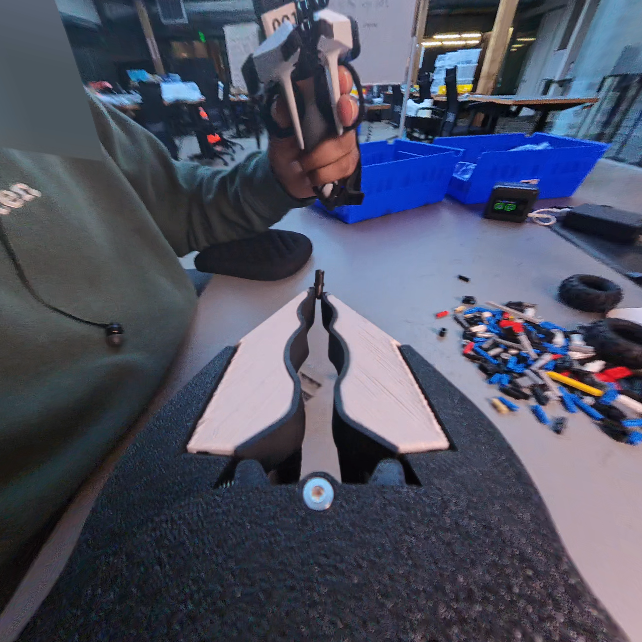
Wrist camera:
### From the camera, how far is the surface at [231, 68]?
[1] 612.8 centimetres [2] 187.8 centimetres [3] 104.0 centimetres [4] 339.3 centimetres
[2] 187.8 centimetres

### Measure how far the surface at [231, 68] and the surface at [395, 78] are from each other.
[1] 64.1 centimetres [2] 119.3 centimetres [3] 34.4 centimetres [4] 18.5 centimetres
[2] 119.3 centimetres

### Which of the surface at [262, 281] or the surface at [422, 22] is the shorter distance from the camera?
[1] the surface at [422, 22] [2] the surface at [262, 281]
[2] the surface at [262, 281]

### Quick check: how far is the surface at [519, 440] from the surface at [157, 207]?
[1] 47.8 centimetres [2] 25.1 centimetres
[1] 47.8 centimetres

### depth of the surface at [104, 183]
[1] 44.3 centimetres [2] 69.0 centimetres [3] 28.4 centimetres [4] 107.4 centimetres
[3] 28.4 centimetres

